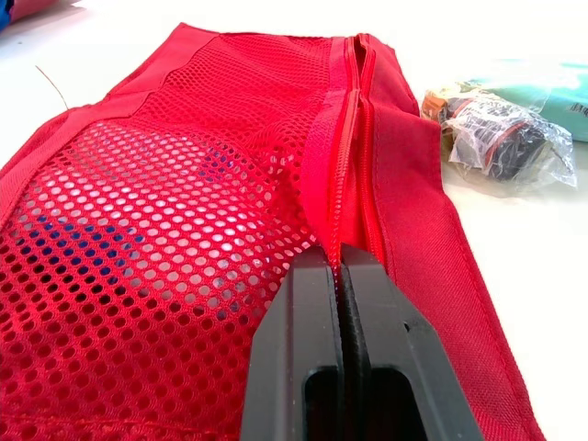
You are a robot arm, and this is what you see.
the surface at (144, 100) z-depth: 7.2 in
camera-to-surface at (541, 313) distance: 4.3 in
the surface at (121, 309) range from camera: 3.6 in
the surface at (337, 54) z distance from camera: 9.0 in
